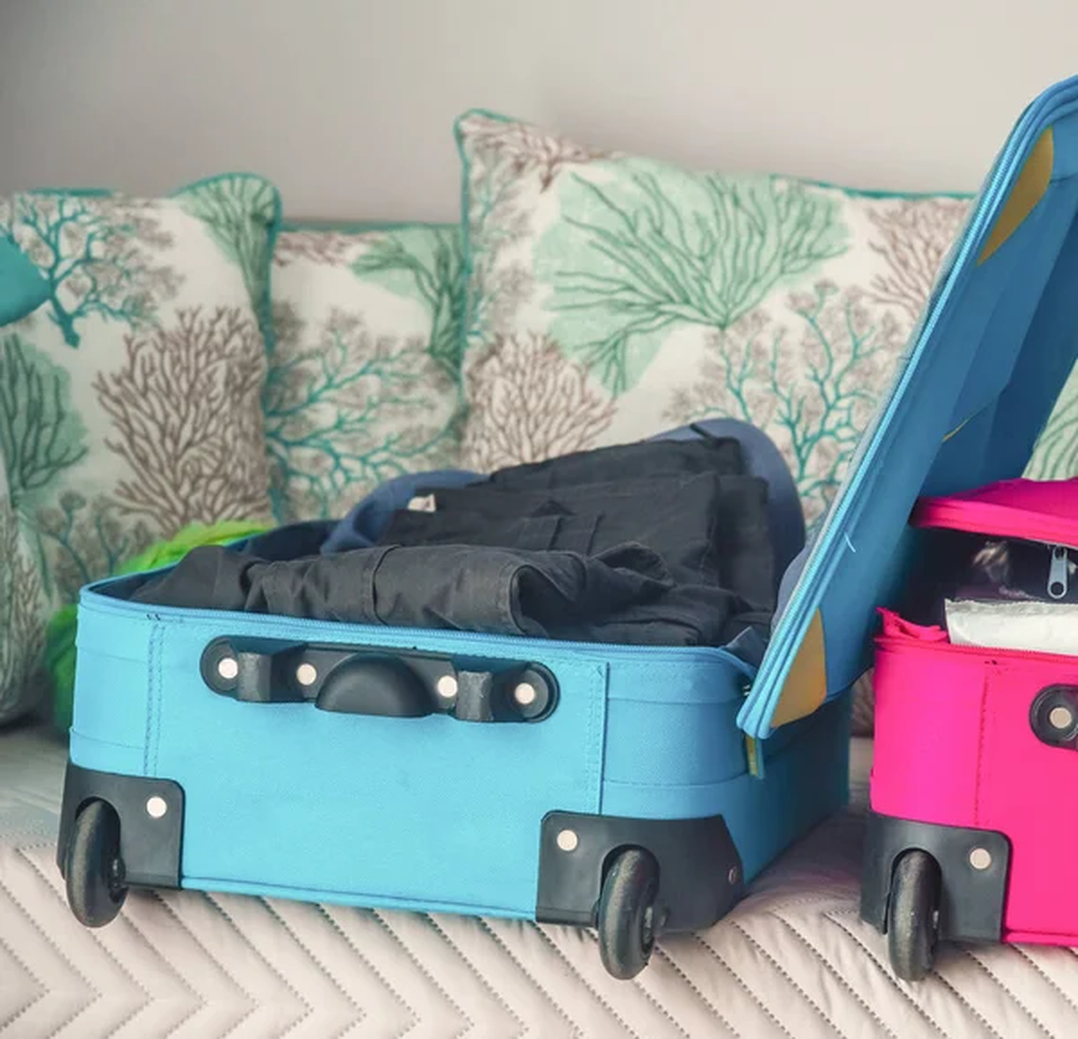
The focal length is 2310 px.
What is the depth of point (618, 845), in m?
1.225
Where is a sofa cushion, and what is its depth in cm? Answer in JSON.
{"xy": [360, 362], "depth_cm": 180.1}
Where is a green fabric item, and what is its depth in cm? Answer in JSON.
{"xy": [135, 565], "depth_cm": 162.7}
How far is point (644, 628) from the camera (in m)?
1.284
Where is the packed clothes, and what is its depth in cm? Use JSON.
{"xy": [529, 552], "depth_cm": 126.9}
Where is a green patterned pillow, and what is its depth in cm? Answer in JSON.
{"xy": [680, 299], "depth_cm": 174.2}
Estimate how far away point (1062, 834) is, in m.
1.214
